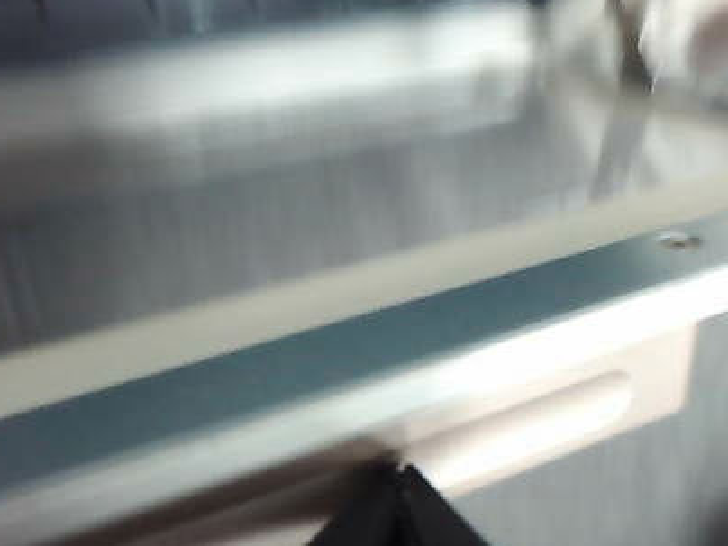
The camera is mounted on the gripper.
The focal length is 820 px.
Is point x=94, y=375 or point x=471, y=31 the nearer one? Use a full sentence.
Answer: Of point x=94, y=375 and point x=471, y=31, nearest the camera position is point x=94, y=375.
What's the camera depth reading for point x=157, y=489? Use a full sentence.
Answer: Seen from the camera, point x=157, y=489 lies at a depth of 11 cm.
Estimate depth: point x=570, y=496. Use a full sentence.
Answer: The distance from the camera to point x=570, y=496 comes out to 29 cm.
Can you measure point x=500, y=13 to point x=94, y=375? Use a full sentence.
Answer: A straight line from point x=500, y=13 to point x=94, y=375 would be 21 cm long.
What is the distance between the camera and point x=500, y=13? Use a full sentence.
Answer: The depth of point x=500, y=13 is 29 cm.
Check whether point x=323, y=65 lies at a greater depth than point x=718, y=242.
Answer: Yes.
